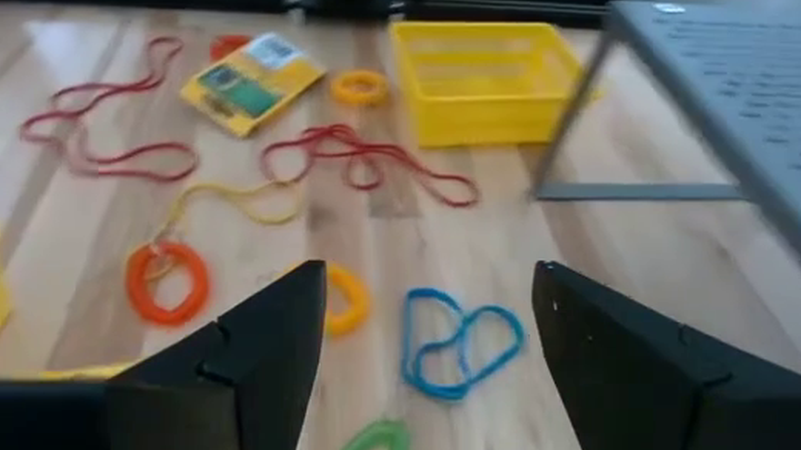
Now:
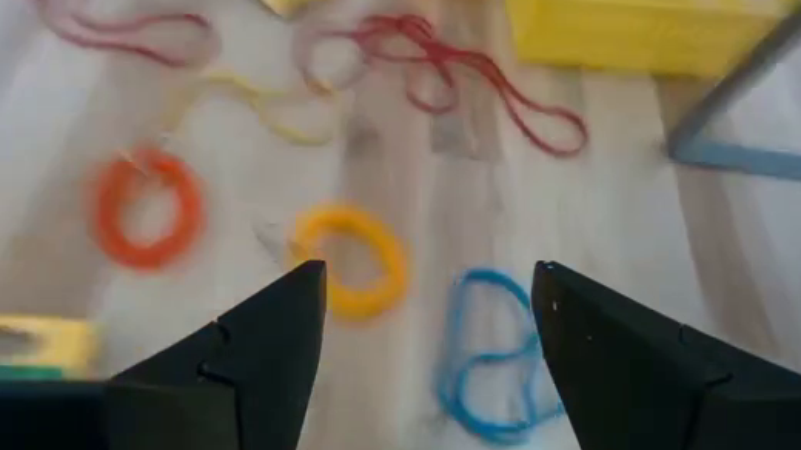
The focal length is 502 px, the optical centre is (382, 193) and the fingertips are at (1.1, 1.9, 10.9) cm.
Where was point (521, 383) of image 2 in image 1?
[459, 359]
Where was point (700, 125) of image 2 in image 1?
[547, 171]
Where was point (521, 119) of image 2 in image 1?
[430, 186]
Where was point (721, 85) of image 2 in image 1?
[554, 144]
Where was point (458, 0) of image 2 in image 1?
[371, 111]
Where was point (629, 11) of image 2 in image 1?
[488, 104]
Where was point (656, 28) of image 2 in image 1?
[510, 113]
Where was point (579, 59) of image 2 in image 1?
[461, 140]
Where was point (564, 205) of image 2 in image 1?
[470, 239]
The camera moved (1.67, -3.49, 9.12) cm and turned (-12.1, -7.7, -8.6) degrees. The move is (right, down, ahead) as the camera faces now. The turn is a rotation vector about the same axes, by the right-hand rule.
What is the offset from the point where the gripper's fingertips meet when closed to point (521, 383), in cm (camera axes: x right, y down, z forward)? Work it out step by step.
Same point in image 1: (459, 359)
Lens distortion: small
Corrected for the turn = (459, 359) rotated by (12.1, 7.7, 8.6) degrees = (507, 265)
Parallax in y = 265 - 383 = -118 px
Pixels from centre = 265 - 193 = 72 px
Depth = (focal length * move down - pixels from centre * move ahead) / parallax = (502 * (-3.49) - 72 * 9.12) / (-118) = (-1751.98 - 656.64) / (-118) = -2408.62 / (-118) = 20.4 cm
Right of the camera = (x - centre x) * depth / focal length = (521 - 382) * 20.4 / 502 = 5.6 cm
Down from the camera = (y - centre y) * depth / focal length = (383 - 193) * 20.4 / 502 = 7.7 cm
From the fingertips = (right, down, depth) - fingertips = (5.6, 7.7, 20.4) - (1.1, 1.9, 10.9) = (4.5, 5.8, 9.5) cm
Between the fingers? no
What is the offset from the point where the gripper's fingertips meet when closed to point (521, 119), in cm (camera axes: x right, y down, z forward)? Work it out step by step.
Same point in image 1: (430, 186)
Lens distortion: small
Corrected for the turn = (430, 186) rotated by (12.1, 7.7, 8.6) degrees = (510, 90)
Parallax in y = 90 - 119 = -29 px
Pixels from centre = 90 - 193 = -103 px
Depth = (focal length * move down - pixels from centre * move ahead) / parallax = (502 * (-3.49) - (-103) * 9.12) / (-29) = (-1751.98 - (-939.36)) / (-29) = -812.62 / (-29) = 28.0 cm
Right of the camera = (x - centre x) * depth / focal length = (521 - 382) * 28.0 / 502 = 7.8 cm
Down from the camera = (y - centre y) * depth / focal length = (119 - 193) * 28.0 / 502 = -4.1 cm
From the fingertips = (right, down, depth) - fingertips = (7.8, -4.1, 28.0) - (1.1, 1.9, 10.9) = (6.7, -6.0, 17.1) cm
Between the fingers? no
